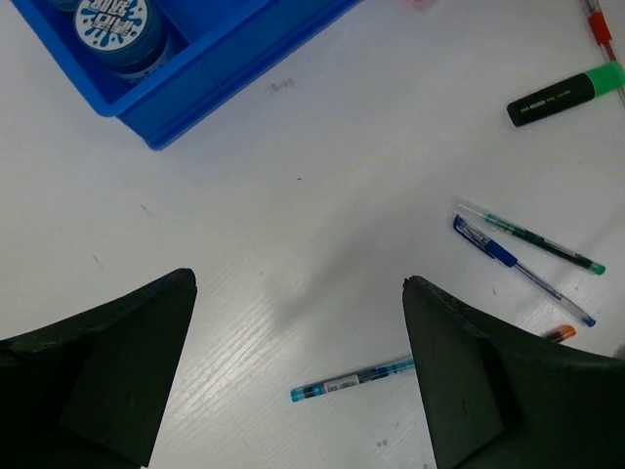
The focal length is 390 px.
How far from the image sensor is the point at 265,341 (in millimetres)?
339

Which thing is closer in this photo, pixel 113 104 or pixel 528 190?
pixel 113 104

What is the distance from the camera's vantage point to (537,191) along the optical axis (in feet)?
1.150

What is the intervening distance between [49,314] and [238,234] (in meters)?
0.187

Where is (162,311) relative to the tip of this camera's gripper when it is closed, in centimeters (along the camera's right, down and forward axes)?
(-4.1, 0.6, -3.0)

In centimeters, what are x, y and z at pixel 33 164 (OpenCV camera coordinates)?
(-26.9, -7.1, 36.6)

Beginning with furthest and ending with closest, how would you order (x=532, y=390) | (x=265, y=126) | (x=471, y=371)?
(x=265, y=126) → (x=471, y=371) → (x=532, y=390)

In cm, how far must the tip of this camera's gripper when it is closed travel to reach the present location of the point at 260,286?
20.2

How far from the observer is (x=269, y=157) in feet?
1.186

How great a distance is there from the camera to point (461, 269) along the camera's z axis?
1.124 ft

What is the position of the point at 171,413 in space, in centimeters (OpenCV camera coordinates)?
(-12.3, 15.3, 33.2)

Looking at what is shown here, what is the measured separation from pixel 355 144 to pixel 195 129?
0.505ft

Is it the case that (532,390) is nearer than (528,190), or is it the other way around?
(532,390)

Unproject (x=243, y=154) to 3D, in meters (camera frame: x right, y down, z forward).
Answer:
(-0.065, -0.078, 0.362)

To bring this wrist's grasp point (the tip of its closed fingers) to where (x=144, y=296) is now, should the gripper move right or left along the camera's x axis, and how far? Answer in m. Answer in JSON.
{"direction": "left", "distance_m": 0.043}

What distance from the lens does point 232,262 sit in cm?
34.9

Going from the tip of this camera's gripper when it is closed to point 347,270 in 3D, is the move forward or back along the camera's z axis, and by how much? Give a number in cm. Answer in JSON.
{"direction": "forward", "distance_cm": 19.6}

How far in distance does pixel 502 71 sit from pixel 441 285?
21.6cm

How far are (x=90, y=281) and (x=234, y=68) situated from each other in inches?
9.24

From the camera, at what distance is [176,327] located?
0.131 metres

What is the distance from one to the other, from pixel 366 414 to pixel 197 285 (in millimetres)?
186

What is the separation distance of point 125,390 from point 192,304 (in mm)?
56

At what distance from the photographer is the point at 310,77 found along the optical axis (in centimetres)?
37.1

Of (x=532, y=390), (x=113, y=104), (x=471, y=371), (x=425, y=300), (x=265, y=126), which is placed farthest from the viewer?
(x=265, y=126)

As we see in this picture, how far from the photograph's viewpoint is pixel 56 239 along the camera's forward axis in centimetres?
35.6

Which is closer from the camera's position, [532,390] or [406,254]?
[532,390]

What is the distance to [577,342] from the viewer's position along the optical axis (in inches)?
13.06
